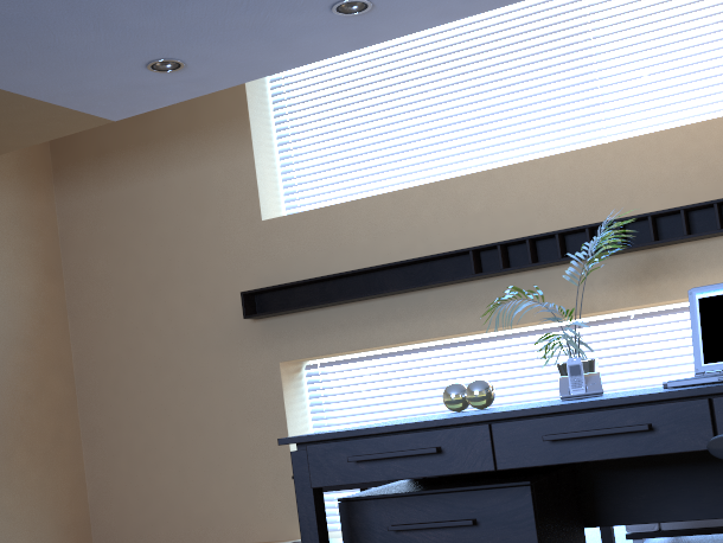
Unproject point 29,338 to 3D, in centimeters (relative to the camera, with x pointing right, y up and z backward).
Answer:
(-278, -56, -886)

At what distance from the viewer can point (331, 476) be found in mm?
2985

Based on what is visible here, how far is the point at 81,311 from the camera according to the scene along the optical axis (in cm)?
925

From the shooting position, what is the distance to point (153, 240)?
8936mm

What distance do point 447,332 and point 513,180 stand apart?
3.91 feet

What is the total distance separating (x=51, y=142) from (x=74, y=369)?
6.63 ft

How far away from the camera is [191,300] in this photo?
8729mm

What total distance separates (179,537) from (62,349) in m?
1.95

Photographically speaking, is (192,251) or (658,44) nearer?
(658,44)

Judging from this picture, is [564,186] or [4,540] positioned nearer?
[564,186]

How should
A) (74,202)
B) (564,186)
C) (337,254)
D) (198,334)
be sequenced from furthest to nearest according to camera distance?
(74,202) → (198,334) → (337,254) → (564,186)

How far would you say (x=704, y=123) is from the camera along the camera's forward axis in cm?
692

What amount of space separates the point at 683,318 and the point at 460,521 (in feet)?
15.4

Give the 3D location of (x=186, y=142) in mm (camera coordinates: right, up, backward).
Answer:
(-1444, 1057, -8837)

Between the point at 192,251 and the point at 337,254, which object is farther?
the point at 192,251

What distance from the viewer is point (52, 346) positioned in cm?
908

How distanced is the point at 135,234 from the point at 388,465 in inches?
256

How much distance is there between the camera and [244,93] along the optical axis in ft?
28.2

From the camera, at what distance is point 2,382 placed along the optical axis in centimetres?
852

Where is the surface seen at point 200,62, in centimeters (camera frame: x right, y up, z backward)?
(-92, 119, -613)

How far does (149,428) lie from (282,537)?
1.54 meters

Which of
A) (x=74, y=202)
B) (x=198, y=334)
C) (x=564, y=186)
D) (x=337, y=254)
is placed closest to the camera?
(x=564, y=186)

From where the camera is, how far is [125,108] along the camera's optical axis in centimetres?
680
